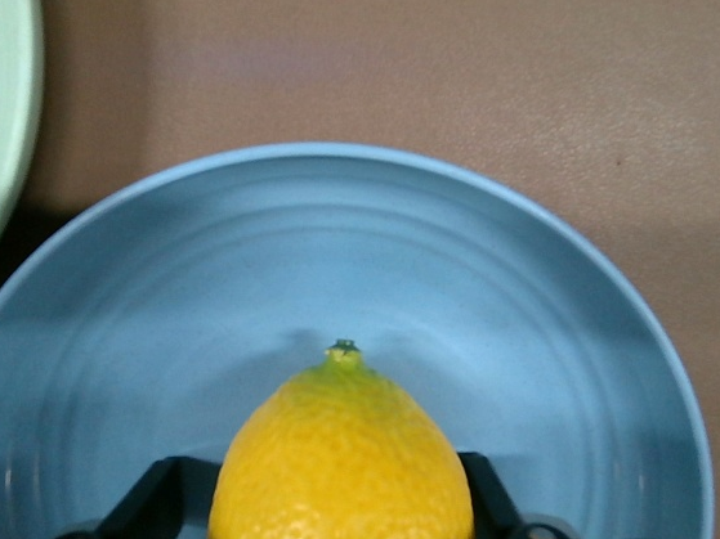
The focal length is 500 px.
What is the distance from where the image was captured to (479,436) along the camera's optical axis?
138 mm

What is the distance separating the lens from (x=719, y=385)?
0.144m

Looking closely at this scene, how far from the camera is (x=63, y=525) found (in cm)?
13.7

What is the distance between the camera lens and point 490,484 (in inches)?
5.07

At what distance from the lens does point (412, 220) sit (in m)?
0.123

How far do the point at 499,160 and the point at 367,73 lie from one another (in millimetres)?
42

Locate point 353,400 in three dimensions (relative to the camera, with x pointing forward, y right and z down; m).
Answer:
(0.103, -0.001, 0.027)

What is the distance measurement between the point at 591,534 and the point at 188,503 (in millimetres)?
116

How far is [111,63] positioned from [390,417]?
0.115 meters

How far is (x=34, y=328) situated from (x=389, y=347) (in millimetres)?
89

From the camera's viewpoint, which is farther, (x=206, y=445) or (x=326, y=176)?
(x=206, y=445)

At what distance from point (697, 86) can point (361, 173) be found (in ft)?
0.311

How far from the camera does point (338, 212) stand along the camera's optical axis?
12.4 centimetres

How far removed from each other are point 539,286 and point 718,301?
60 millimetres

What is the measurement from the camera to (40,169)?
13.4 cm

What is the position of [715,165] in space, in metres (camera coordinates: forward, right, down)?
(0.136, 0.097, -0.028)

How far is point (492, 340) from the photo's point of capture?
0.133 m

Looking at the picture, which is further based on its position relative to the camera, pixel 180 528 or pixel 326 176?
pixel 180 528

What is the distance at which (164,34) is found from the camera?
13.1 cm

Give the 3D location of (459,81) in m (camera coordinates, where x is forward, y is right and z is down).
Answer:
(0.133, 0.026, -0.050)
